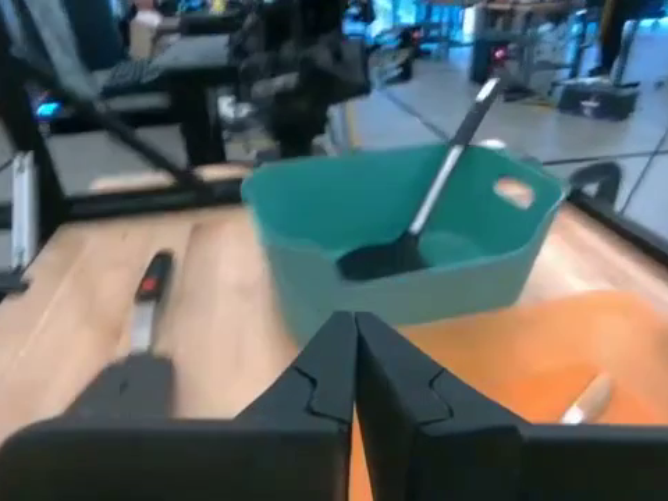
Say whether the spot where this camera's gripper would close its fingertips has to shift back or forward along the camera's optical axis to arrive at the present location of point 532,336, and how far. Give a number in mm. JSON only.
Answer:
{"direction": "forward", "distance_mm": 250}

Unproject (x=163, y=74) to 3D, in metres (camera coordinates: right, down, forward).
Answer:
(-0.403, -0.415, 1.046)

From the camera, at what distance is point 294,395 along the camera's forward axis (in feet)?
0.210

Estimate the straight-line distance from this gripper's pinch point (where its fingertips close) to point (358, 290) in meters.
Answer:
0.259

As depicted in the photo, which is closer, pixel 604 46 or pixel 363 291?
pixel 363 291

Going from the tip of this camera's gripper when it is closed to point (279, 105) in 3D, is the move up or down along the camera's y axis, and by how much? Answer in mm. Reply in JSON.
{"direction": "up", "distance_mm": 169}

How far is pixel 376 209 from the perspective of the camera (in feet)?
1.733

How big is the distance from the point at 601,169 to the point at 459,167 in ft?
0.879

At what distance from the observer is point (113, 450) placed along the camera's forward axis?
32 mm

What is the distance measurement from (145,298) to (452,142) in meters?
0.377

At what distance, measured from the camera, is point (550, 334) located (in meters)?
0.361

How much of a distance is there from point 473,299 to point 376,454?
35.6 centimetres

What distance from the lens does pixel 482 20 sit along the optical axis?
14.968ft

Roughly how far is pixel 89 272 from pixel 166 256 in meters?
0.105

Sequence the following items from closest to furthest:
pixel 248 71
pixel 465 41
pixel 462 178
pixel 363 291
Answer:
pixel 363 291 < pixel 248 71 < pixel 462 178 < pixel 465 41

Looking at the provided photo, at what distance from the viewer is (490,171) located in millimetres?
502

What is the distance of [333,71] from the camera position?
0.434 meters

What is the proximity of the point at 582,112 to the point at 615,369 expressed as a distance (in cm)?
405.2

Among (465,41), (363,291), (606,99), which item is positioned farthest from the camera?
(465,41)

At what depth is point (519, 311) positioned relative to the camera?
1.141 feet

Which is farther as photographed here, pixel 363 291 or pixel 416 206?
pixel 416 206

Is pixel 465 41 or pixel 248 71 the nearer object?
pixel 248 71

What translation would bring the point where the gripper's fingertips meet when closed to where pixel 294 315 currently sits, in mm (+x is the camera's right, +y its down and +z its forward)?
(-41, 38, 287)

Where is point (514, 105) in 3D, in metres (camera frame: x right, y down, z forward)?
(1.636, -1.323, 4.160)

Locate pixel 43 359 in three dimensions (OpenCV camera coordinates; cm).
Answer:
(-27.6, 10.4, 41.4)

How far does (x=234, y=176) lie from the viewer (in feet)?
2.458

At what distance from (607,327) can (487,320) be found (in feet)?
0.323
